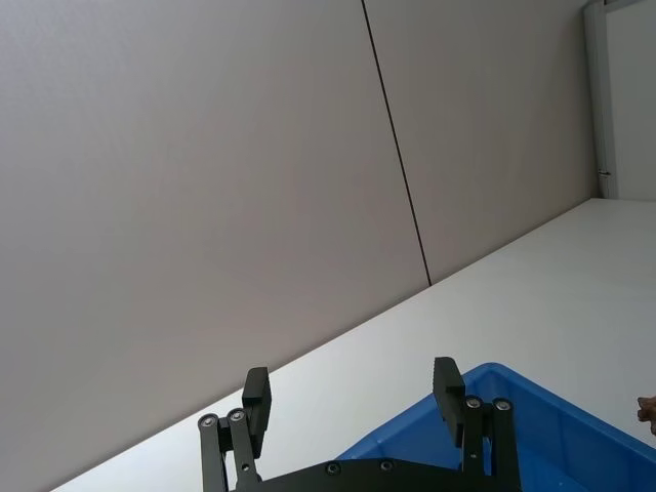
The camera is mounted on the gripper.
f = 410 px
**Judge whether the point at (208, 377) lies more than 0.87 metres away from the camera. Return a boolean.**
false

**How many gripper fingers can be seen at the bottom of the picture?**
There are two gripper fingers.

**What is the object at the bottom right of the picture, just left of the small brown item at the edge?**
A blue plastic bin

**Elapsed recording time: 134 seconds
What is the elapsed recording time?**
134 seconds

**What is the depth value of the point at (449, 209) (m)?**
0.648

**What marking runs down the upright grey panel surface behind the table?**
A thin, dark, slightly slanted line runs down it.

